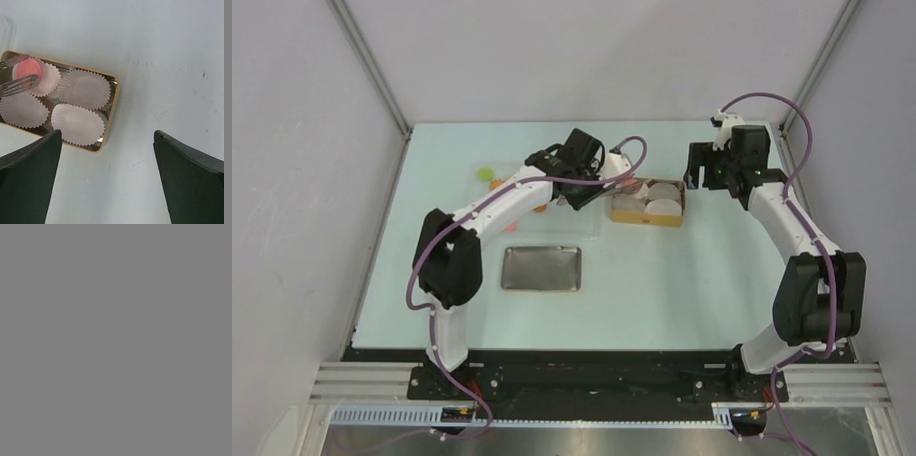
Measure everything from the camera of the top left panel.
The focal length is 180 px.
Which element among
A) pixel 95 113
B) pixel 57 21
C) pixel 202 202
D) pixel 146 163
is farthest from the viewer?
pixel 57 21

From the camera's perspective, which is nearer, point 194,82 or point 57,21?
point 194,82

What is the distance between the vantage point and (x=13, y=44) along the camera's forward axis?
0.33 metres

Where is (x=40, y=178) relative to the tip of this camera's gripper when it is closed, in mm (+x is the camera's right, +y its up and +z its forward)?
(-37, -20, -46)

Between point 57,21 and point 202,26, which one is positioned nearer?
point 202,26

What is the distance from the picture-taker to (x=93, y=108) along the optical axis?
28.0 centimetres

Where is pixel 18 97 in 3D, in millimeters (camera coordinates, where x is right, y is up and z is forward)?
(-160, 24, 306)

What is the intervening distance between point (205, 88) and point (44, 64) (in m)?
0.26

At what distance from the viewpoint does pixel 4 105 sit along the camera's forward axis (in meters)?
0.30

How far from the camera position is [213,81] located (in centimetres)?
28.8

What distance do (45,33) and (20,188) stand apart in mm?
310

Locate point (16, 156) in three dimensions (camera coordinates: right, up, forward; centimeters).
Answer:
(-4.7, -2.2, 8.9)

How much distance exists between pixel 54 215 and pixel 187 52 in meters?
0.35

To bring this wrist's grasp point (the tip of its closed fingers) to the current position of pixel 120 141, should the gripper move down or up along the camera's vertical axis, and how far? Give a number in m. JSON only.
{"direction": "down", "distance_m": 0.031}

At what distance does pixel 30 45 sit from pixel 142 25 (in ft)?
0.66

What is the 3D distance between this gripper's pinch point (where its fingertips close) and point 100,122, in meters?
0.13

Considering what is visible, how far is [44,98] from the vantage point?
0.29m

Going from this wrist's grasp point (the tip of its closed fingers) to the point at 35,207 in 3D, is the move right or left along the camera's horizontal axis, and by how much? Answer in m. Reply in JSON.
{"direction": "left", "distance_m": 0.037}

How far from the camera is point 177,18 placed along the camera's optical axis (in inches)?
11.69

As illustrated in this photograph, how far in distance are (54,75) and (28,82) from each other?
0.04 m

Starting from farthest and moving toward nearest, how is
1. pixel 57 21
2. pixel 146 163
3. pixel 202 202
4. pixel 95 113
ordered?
1. pixel 57 21
2. pixel 146 163
3. pixel 95 113
4. pixel 202 202

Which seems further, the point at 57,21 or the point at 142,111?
the point at 57,21

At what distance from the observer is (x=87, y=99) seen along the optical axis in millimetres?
283

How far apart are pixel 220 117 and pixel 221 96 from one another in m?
0.03

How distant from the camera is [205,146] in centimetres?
28.7

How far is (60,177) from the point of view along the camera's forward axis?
12.29 inches

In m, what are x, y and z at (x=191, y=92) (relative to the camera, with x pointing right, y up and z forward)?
(0.126, 0.031, 0.291)
